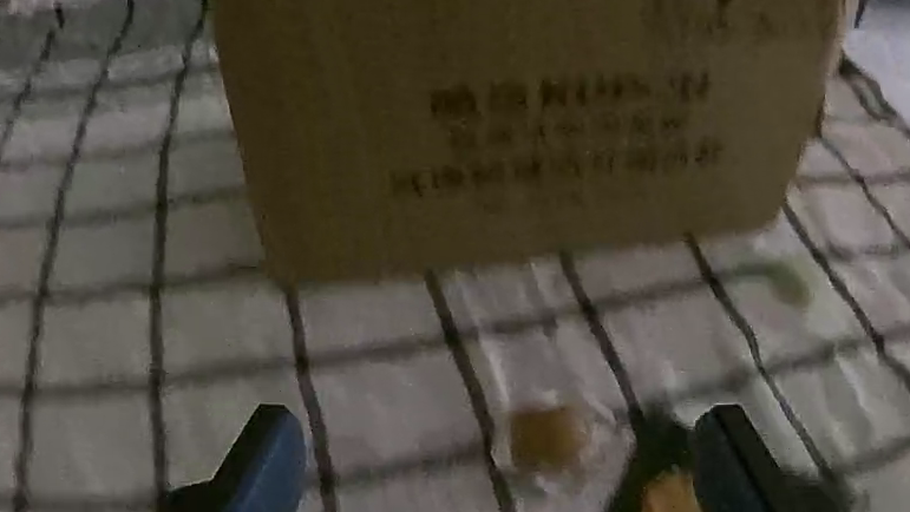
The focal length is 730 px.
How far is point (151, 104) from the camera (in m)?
0.399
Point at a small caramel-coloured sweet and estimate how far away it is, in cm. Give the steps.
Pixel: (549, 438)
Opposite edges: (510, 443), (589, 437)
Apparent span = √((589 - 510)² + (443 - 437)²) = 79 px
Physical span ≈ 2.7 cm
Distance from the camera = focal length · physical span / apparent span = 730 · 2.7 / 79 = 24.9 cm
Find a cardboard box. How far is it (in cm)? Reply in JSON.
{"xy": [490, 44], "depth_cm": 22.9}
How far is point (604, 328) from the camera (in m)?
0.292
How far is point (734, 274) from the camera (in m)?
0.315
